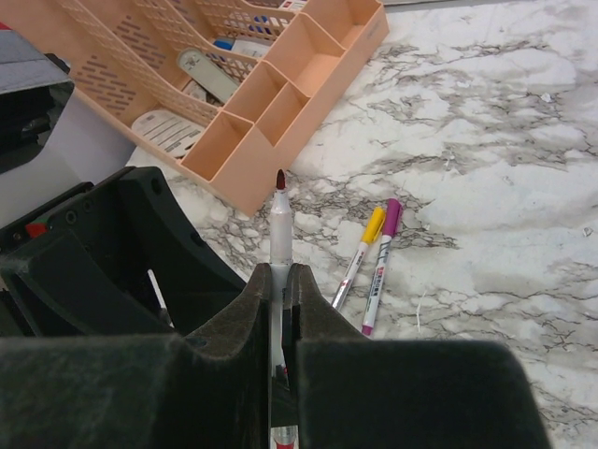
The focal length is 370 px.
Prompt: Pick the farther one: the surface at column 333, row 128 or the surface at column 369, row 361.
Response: the surface at column 333, row 128

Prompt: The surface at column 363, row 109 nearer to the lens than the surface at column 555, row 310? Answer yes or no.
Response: no

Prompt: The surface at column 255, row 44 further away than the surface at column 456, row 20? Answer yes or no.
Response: yes

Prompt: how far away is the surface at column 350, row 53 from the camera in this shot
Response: 46.6 centimeters

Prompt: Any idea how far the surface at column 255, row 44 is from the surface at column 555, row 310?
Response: 53.7 centimeters

